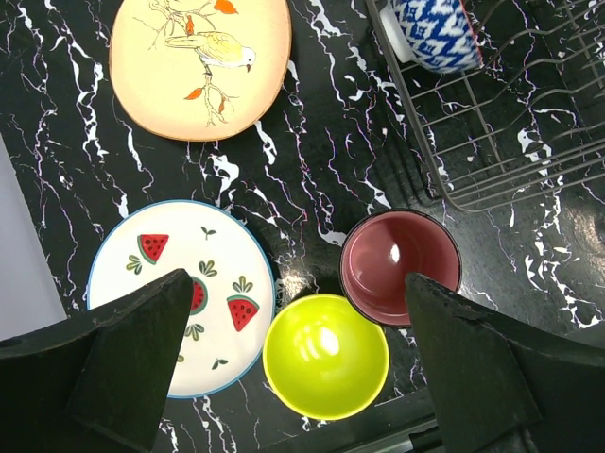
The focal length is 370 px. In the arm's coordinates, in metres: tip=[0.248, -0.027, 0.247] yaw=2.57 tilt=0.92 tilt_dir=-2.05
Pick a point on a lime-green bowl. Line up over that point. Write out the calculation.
Lime-green bowl: at (324, 353)
Spot straight below the gripper: (328, 260)
Error right in the picture ≈ -0.001 m
Error up in the picture ≈ -0.091 m
Picture right, in the arm's axes = (cos(yaw), sin(yaw)) = (cos(2.57), sin(2.57)) = (-0.841, 0.541)
Picture up, in the arm's axes = (-sin(yaw), cos(yaw)) = (-0.541, -0.841)
Move = error right × picture right + error up × picture up = -0.001 × (-0.841, 0.541) + (-0.091) × (-0.541, -0.841) = (0.050, 0.076) m
Target = tip + move = (0.248, -0.027) + (0.050, 0.076) = (0.298, 0.049) m
Distance to move = √(0.050² + 0.076²) = 0.091 m
Lined up to begin with (within 0.02 m)? 0.091 ≥ 0.02, so no
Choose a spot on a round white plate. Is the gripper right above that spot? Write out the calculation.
Round white plate: at (166, 236)
Spot straight below the gripper: (328, 260)
Error right in the picture ≈ -0.173 m
Error up in the picture ≈ 0.023 m
Picture right, in the arm's axes = (cos(yaw), sin(yaw)) = (cos(2.57), sin(2.57)) = (-0.841, 0.541)
Picture up, in the arm's axes = (-sin(yaw), cos(yaw)) = (-0.541, -0.841)
Move = error right × picture right + error up × picture up = -0.173 × (-0.841, 0.541) + 0.023 × (-0.541, -0.841) = (0.133, -0.113) m
Target = tip + move = (0.248, -0.027) + (0.133, -0.113) = (0.381, -0.140) m
Distance to move = √(0.133² + (-0.113)²) = 0.175 m
Lined up (within 0.02 m)? 0.175 ≥ 0.02, so no
